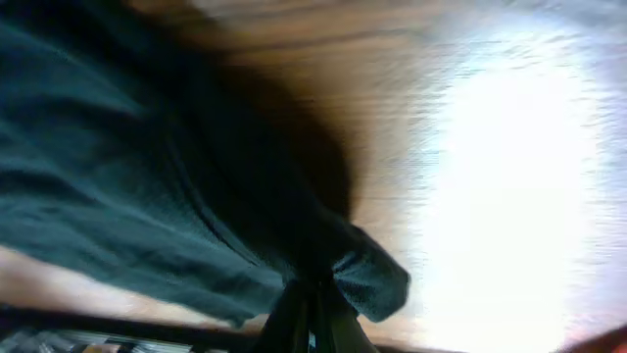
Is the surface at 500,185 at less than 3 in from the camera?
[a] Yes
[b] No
b
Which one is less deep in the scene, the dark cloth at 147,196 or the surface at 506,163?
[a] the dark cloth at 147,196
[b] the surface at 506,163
b
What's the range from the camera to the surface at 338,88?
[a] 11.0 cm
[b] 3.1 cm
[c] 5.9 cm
a
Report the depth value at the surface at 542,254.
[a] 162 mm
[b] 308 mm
a
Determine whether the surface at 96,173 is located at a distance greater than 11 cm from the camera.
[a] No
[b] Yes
b
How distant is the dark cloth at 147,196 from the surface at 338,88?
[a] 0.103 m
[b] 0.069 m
a
